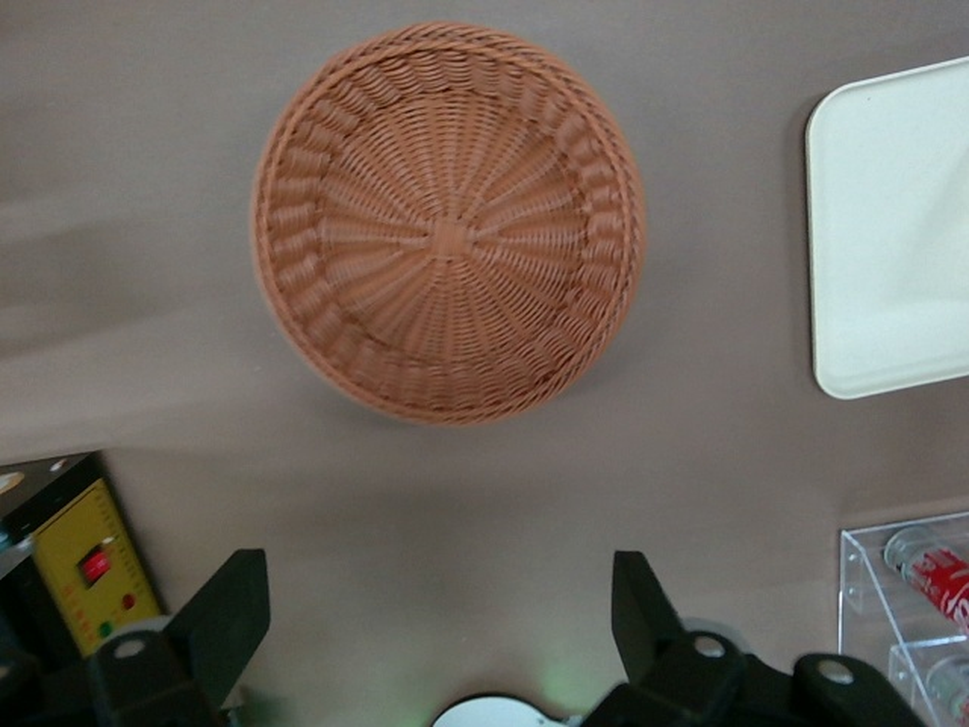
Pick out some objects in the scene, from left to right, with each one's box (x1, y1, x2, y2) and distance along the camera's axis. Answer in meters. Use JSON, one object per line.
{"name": "yellow black control box", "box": [0, 453, 162, 668], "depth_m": 0.497}
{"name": "round wicker basket", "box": [253, 23, 645, 424], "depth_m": 0.473}
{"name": "white rectangular tray", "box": [807, 58, 969, 398], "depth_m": 0.474}
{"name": "clear acrylic box", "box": [839, 513, 969, 727], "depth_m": 0.629}
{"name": "red labeled bottle", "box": [883, 526, 969, 633], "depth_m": 0.565}

